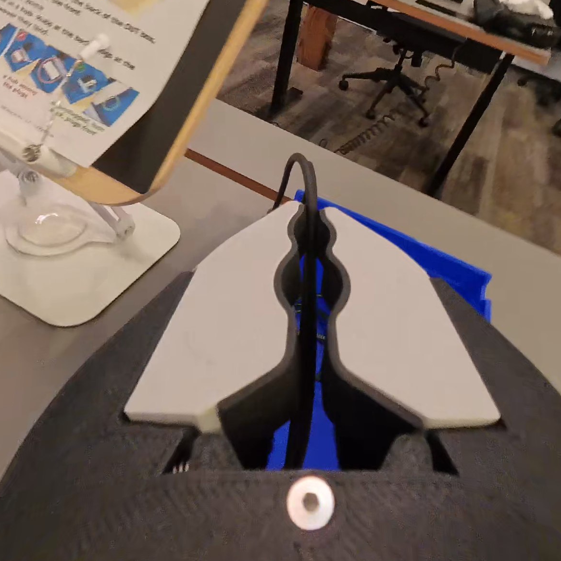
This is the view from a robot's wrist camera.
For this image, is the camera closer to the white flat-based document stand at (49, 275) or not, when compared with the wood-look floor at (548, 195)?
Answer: Yes
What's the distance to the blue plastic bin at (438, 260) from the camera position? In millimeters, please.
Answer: 379 millimeters
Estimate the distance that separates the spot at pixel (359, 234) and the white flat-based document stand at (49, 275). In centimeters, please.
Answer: 38.6 centimeters
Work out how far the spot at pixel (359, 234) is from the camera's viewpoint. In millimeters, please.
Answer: 108 millimeters
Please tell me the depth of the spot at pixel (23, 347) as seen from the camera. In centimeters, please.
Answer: 36.5 centimeters
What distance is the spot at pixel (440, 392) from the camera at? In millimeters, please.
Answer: 69 millimeters
